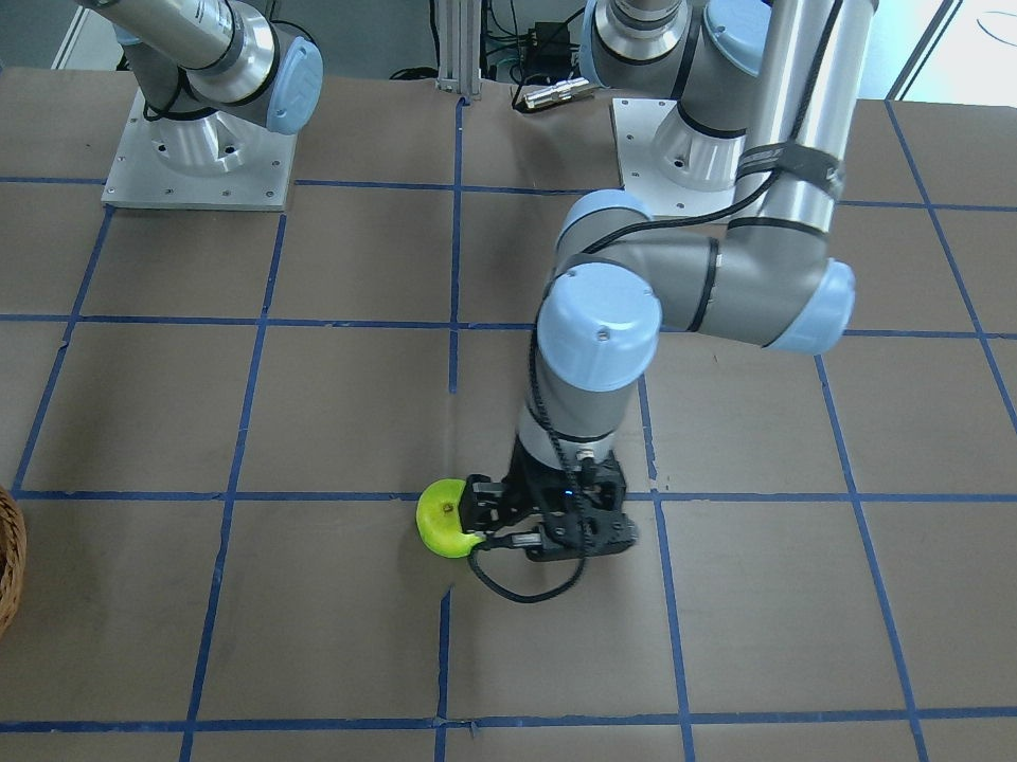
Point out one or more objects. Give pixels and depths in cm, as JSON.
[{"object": "silver metal cylinder", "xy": [560, 91], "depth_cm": 117.8}, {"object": "aluminium frame post", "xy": [459, 21], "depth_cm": 108.8}]
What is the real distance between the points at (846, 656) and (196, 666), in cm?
67.8
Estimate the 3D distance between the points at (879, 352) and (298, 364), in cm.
76.4
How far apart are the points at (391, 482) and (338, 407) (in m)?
0.121
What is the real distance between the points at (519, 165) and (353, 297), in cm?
33.9
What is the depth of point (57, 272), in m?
0.988
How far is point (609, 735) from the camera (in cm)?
73.8
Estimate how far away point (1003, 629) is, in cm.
80.6
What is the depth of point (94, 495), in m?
0.834
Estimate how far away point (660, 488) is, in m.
0.868
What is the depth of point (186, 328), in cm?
94.8
